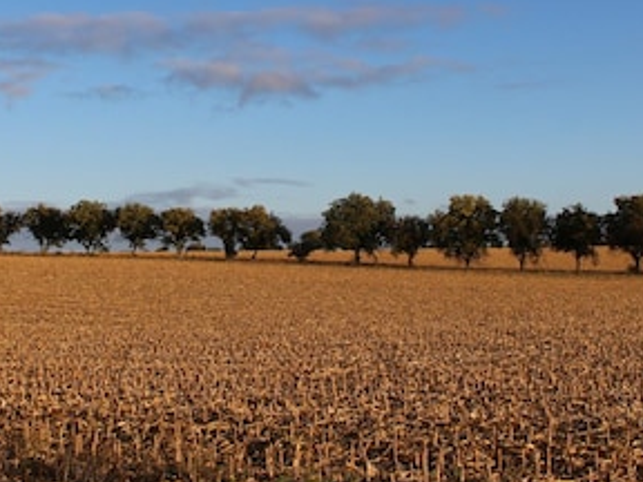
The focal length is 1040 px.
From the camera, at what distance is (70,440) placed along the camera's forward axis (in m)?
17.4

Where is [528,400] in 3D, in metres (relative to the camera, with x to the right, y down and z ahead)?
(4.14, 3.19, 21.53)

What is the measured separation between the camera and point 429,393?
22.7 metres

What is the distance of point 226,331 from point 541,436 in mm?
25888

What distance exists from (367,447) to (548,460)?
2.89 meters

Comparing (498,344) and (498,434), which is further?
(498,344)

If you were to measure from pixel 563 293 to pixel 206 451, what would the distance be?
55.7 m

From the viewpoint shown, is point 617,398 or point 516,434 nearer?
point 516,434

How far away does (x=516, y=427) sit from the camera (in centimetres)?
1823

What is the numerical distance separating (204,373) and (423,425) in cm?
928

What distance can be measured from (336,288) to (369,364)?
4521 cm

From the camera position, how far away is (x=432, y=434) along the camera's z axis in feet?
57.8

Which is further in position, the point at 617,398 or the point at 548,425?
the point at 617,398

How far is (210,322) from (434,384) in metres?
24.4

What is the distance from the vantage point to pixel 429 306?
2245 inches

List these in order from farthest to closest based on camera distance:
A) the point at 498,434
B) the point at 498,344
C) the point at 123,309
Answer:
the point at 123,309 → the point at 498,344 → the point at 498,434

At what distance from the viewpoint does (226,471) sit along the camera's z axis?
14.3m

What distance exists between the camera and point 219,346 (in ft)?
115

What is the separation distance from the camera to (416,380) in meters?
25.2

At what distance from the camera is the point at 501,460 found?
15237mm

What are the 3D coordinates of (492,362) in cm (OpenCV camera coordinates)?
(467, 331, 2923)

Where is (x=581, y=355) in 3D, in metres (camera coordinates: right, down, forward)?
(7.52, 3.30, 30.97)

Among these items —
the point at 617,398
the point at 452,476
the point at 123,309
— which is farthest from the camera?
the point at 123,309
